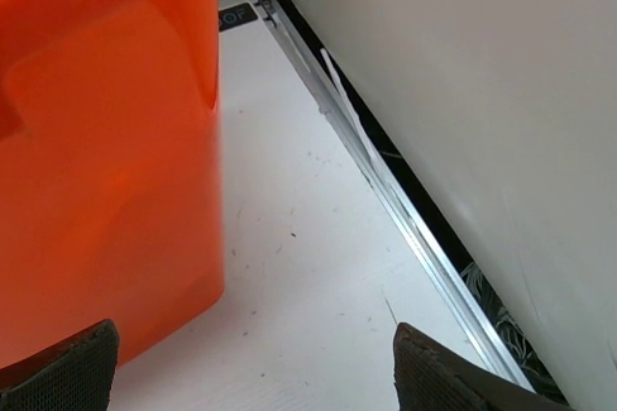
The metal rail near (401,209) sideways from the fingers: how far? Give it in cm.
right: 14.1 cm

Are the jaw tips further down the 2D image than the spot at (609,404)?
no

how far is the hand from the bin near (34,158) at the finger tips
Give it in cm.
approximately 10.0 cm

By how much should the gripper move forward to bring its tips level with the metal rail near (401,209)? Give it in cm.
approximately 31.6 cm

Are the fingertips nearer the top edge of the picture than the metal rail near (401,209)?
no

